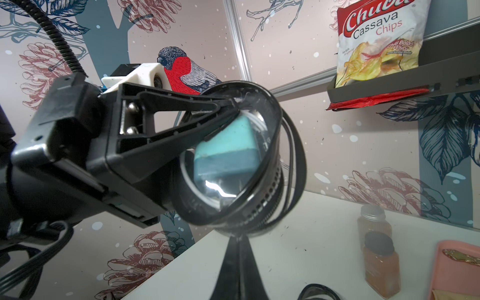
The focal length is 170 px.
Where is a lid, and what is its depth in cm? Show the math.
Pixel: (379, 243)
Endpoints: (377, 254), (382, 233)
Size in the image = √((382 − 377)² + (254 − 233)²) = 22 px
Actual size ≈ 3.9 cm
Depth = focal length × actual size ÷ size in the image = 170 × 3.9 ÷ 22 = 30.1 cm
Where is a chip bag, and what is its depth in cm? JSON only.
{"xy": [382, 26], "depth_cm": 36.1}
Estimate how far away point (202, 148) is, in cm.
10.9
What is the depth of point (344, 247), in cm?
43.9
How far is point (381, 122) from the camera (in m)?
0.500
